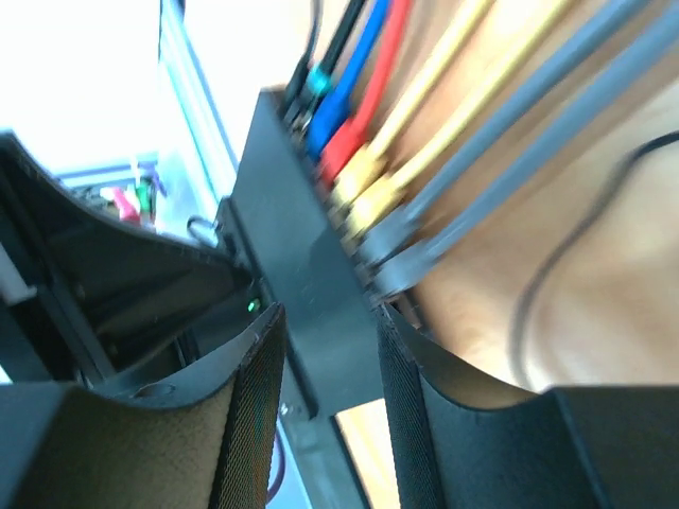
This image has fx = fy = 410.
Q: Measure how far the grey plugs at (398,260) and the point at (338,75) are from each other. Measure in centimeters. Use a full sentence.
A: Taking depth into account, the grey plugs at (398,260) and the point at (338,75) are 9.1 cm apart.
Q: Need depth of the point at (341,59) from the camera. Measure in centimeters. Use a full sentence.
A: The distance between the lens and the point at (341,59) is 18.3 cm.
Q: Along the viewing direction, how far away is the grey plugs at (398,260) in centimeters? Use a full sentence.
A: From the lens, the grey plugs at (398,260) are about 15.9 cm away.
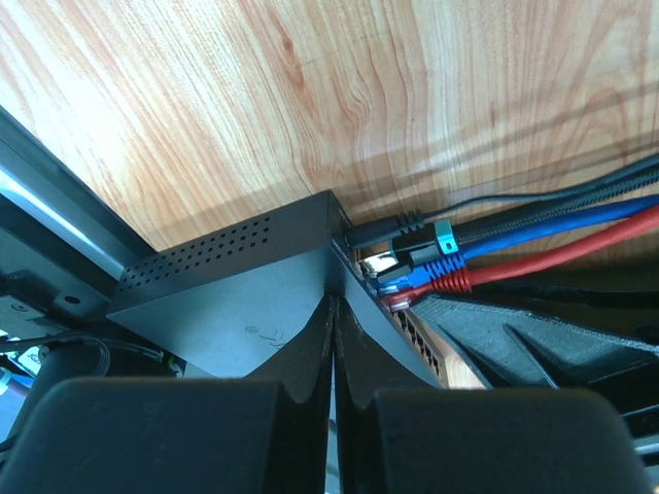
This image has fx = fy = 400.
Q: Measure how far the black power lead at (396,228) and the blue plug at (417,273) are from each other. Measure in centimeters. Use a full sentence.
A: Taking depth into account, the black power lead at (396,228) and the blue plug at (417,273) are 2.7 cm apart.
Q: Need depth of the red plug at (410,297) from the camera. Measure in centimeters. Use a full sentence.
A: The distance between the lens and the red plug at (410,297) is 16.3 cm.
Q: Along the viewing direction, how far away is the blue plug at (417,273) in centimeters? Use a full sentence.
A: From the lens, the blue plug at (417,273) is about 15.2 cm away.
